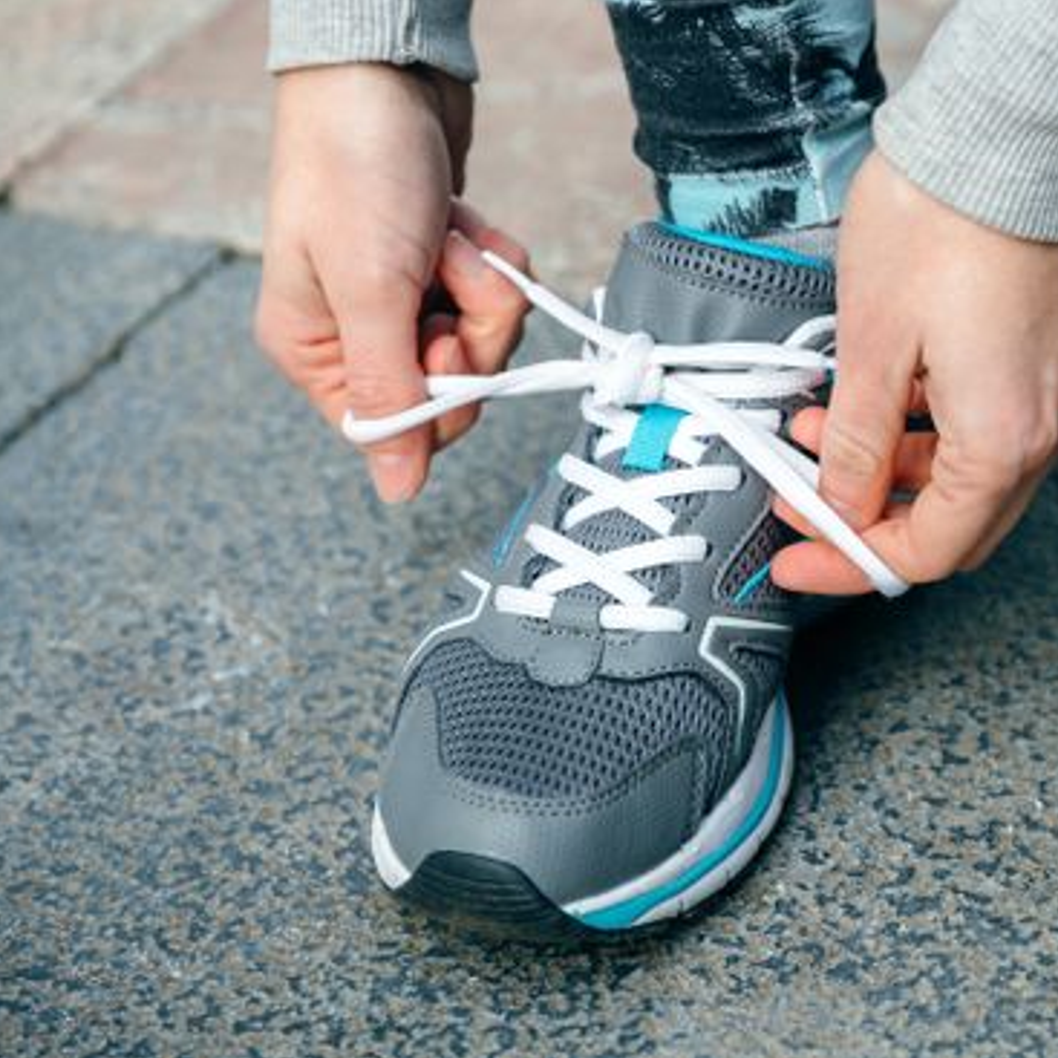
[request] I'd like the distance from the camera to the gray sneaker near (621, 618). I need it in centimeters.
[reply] The camera is 79.3 cm from the gray sneaker near (621, 618).
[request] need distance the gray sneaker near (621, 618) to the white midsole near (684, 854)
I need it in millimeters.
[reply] They're about 69 mm apart.
